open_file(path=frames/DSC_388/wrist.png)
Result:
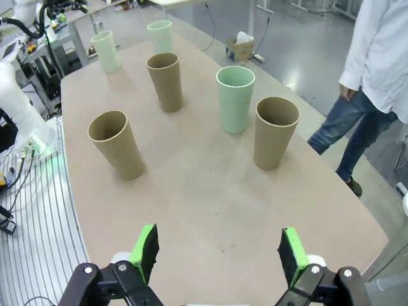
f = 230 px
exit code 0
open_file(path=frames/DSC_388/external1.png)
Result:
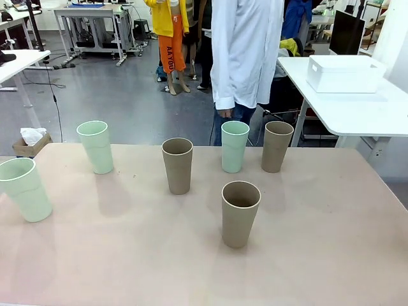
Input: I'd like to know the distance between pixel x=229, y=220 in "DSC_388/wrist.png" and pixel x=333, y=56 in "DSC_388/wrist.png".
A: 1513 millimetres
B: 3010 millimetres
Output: B: 3010 millimetres
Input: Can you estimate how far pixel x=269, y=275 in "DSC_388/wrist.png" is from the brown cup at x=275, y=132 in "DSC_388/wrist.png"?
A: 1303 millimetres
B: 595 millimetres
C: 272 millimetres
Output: C: 272 millimetres
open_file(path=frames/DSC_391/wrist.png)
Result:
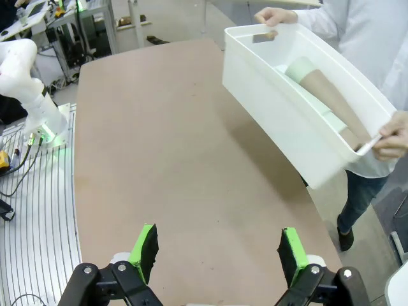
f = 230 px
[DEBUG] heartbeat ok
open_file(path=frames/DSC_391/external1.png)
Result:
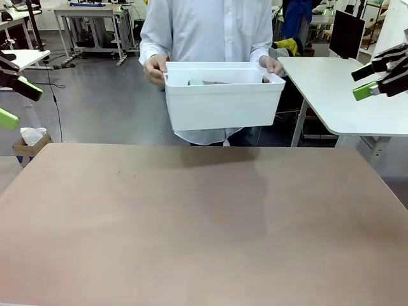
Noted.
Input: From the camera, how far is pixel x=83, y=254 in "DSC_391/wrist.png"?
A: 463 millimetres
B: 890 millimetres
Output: A: 463 millimetres
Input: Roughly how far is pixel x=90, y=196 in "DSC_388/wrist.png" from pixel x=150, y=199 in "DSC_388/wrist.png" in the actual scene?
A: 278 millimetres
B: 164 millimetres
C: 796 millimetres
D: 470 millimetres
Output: B: 164 millimetres
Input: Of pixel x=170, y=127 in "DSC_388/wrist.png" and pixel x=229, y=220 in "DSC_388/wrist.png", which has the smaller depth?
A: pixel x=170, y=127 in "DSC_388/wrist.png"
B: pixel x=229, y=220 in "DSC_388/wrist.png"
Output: B: pixel x=229, y=220 in "DSC_388/wrist.png"
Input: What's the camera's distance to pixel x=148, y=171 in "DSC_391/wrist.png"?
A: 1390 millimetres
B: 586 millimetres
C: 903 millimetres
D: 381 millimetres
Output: B: 586 millimetres
